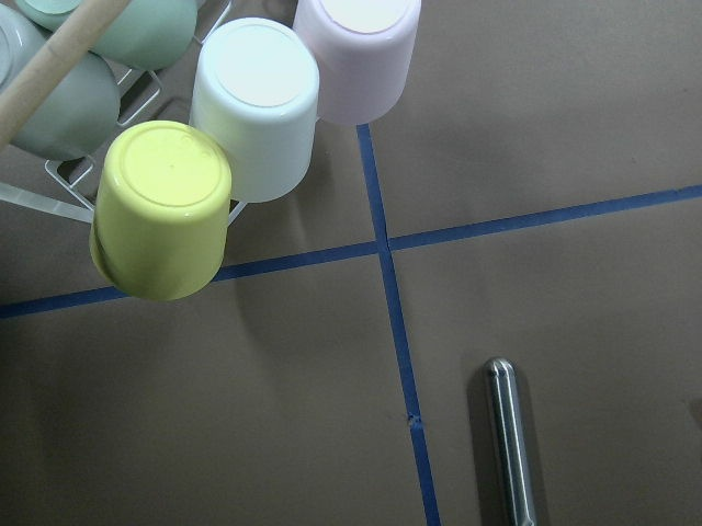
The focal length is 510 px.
Estimate how far from the lens the cup at (161, 207) is. Report lengths in cm. Answer in JSON.
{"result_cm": 23.0}

How much length does the cup at (161, 207) have? Report lengths in cm. Answer in JSON.
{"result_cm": 9.8}

